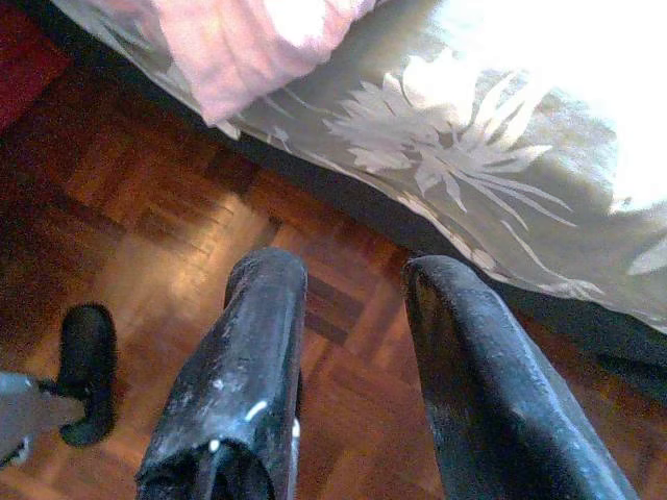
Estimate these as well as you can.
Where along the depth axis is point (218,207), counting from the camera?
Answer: 0.662 m
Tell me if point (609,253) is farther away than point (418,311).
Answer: yes
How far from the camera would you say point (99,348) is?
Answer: 0.613 m
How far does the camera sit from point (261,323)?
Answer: 0.064 m
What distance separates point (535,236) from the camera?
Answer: 0.346 m
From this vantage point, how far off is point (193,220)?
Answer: 0.659 m
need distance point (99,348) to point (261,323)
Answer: 0.654 m
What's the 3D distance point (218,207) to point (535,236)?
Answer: 0.475 m
